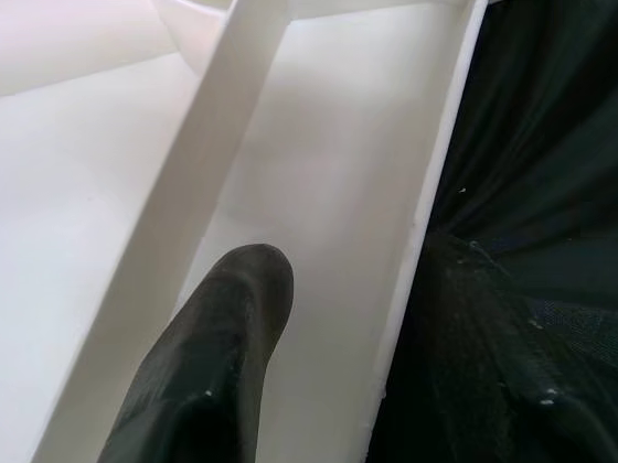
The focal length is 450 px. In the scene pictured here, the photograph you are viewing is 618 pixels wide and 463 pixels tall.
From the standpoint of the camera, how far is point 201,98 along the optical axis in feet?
0.409

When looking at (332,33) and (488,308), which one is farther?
(332,33)

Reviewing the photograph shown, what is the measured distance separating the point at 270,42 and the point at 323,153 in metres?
0.049

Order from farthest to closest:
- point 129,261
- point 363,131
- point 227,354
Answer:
point 363,131 → point 129,261 → point 227,354

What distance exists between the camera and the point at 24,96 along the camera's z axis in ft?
0.600

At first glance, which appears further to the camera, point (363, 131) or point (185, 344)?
point (363, 131)

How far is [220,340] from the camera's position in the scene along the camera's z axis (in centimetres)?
6.2

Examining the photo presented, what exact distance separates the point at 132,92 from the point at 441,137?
5.26 inches

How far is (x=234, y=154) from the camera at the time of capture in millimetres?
143

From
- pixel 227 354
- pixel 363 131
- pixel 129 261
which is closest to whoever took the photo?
pixel 227 354

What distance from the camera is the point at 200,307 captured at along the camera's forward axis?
7.0cm

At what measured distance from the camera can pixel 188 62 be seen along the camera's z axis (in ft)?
0.567

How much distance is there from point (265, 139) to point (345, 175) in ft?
0.101

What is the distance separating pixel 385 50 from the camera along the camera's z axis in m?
0.152

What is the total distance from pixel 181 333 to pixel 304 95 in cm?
10.6

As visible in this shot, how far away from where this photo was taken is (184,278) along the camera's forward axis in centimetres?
12.7

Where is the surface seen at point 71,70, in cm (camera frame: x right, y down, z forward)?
(-9.6, -6.5, 17.7)

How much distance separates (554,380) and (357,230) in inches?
2.90

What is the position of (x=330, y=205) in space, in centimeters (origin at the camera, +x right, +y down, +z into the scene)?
(0.6, -0.8, 13.1)

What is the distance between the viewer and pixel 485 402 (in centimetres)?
6.3

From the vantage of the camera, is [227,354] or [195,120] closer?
[227,354]

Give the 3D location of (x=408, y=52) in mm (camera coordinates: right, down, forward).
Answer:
(33, -60, 150)
